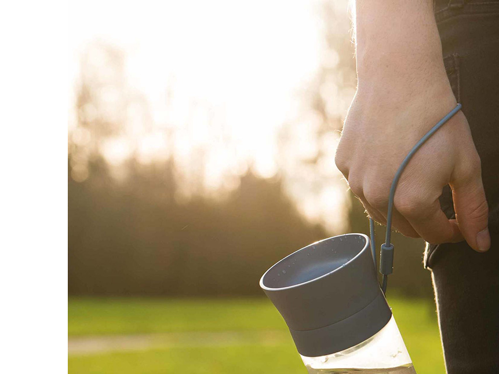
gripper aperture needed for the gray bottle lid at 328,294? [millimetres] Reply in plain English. Edge to edge, the gray bottle lid at 328,294 spans 68 millimetres.
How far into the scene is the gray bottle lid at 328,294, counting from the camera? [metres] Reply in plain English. The camera is separated from the gray bottle lid at 328,294 by 0.613 metres.
